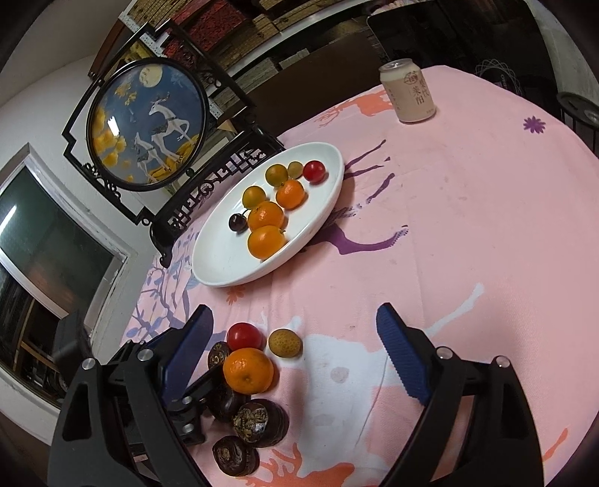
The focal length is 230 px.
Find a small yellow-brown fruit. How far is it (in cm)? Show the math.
Pixel: (285, 342)
Opposite edges: (267, 343), (303, 343)
Apparent span = 303 − 267 = 36 px
Physical span ≈ 2.8 cm
Distance from the camera = focal length × physical span / apparent span = 230 × 2.8 / 36 = 17.9 cm
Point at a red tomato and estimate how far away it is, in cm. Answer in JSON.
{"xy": [244, 336], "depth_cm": 18.4}
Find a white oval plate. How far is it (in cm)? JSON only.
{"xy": [225, 269], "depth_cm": 29.5}
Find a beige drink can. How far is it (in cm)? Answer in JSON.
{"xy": [408, 95], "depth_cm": 23.5}
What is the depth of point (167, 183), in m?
0.445
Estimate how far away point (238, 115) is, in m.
0.407
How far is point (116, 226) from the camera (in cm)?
106.2
